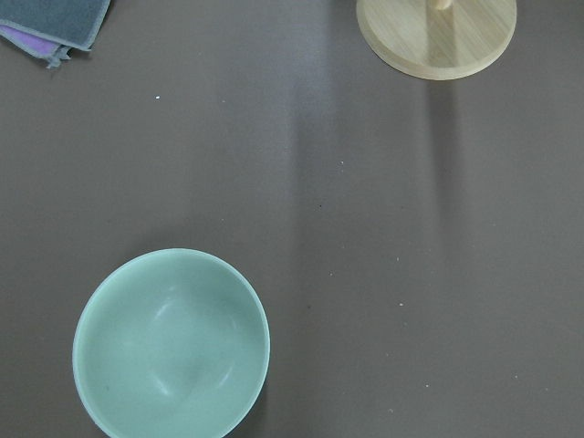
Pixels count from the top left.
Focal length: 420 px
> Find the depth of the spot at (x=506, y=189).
About 36.5 cm.
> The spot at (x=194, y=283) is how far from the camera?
33.1 cm from the camera.
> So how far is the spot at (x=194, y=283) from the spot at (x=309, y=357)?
Just about 10.9 cm.
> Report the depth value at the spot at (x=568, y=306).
34.1 cm from the camera.
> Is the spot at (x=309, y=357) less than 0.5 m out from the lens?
Yes
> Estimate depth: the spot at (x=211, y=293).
Somewhere near 33.6 cm.
